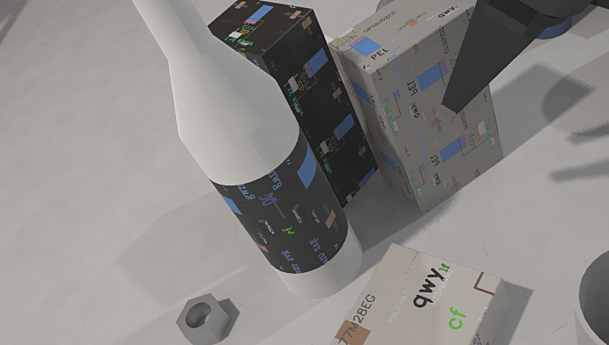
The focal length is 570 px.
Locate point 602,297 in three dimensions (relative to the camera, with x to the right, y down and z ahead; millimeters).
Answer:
(176, 74, 336)

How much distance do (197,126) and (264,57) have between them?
0.093 m

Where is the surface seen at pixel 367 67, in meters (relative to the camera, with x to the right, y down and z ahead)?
(0.044, -0.074, 0.402)

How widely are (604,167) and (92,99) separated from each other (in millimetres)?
735

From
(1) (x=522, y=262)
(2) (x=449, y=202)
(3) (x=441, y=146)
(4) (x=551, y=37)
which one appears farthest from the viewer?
(4) (x=551, y=37)

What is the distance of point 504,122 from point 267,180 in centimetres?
27.1

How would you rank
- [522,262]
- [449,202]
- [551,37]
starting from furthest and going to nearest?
1. [551,37]
2. [449,202]
3. [522,262]

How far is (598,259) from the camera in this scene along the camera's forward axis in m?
0.309

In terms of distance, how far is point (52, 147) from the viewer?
33.16 inches

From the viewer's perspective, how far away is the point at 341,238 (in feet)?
1.500

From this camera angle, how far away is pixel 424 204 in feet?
1.621

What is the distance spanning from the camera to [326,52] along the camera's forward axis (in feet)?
1.522

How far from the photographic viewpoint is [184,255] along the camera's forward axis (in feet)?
1.905

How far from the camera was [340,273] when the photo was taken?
0.469 meters

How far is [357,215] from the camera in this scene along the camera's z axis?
0.530 meters

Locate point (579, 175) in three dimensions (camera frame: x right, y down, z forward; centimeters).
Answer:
(22.7, 0.2, 47.0)

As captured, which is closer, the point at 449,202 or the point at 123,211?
the point at 449,202

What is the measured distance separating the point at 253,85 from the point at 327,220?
12.9 cm

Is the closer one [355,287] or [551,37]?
[355,287]

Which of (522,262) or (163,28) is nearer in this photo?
(163,28)

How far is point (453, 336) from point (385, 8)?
249 millimetres

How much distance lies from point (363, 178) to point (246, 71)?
22.1 cm

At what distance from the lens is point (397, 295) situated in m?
0.413
